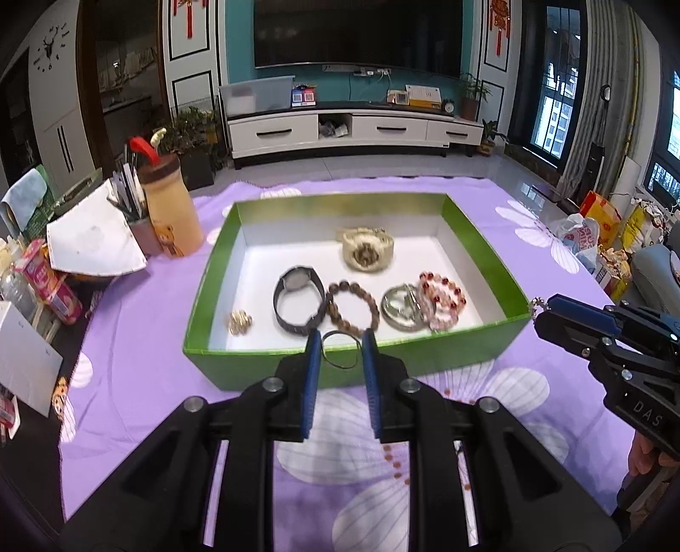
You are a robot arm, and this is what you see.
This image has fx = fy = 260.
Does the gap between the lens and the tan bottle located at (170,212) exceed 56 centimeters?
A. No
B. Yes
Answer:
A. No
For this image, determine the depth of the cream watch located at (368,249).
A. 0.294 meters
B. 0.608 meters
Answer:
A. 0.294 meters
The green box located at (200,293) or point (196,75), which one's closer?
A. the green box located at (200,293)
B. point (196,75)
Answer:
A. the green box located at (200,293)
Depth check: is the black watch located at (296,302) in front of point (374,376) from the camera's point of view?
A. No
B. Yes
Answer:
A. No
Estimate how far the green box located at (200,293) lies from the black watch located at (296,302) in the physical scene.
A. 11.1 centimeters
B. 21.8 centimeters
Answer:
A. 11.1 centimeters
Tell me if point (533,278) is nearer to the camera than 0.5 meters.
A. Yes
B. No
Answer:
A. Yes
